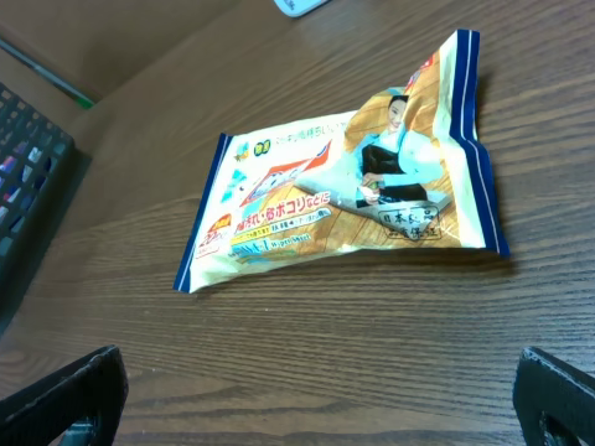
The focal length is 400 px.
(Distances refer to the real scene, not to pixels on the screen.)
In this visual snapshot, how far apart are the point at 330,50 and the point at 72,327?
384 mm

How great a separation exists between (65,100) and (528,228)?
3.792 feet

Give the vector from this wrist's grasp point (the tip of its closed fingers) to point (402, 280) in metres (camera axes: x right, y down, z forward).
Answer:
(0.050, -0.005, 0.110)

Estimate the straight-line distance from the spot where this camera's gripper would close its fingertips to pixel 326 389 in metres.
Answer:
0.12

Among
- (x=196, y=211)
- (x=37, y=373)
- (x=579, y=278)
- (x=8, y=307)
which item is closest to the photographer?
(x=579, y=278)

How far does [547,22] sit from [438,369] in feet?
0.67

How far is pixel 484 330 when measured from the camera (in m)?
0.17

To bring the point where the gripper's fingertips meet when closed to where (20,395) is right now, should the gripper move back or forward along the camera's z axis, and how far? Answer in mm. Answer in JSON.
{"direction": "back", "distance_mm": 23}

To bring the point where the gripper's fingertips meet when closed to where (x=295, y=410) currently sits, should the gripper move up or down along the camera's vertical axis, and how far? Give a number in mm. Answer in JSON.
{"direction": "down", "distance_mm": 63}

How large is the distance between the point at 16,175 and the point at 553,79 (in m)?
0.67

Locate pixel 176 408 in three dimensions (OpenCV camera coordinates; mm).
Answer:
(-79, 122, 268)

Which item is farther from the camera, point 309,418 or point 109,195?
point 109,195

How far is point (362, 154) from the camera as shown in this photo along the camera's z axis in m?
0.20

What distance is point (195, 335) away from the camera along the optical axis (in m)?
0.29

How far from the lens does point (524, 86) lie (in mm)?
213

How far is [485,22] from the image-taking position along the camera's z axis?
0.26 meters

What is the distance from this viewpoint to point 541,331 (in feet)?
0.50

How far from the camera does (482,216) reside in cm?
16.8

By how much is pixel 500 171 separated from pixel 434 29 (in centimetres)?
14.6

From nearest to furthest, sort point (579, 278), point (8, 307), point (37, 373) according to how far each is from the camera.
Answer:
point (579, 278) → point (37, 373) → point (8, 307)

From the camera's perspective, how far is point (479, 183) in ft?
0.58

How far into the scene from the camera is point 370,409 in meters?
0.18

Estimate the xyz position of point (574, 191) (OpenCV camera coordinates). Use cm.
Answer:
(12.2, -1.4, 17.0)

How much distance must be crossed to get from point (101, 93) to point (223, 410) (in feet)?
3.12

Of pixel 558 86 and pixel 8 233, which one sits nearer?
pixel 558 86

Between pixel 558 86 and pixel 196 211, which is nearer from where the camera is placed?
pixel 558 86

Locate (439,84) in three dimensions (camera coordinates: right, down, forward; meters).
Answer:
(0.076, -0.074, 0.210)
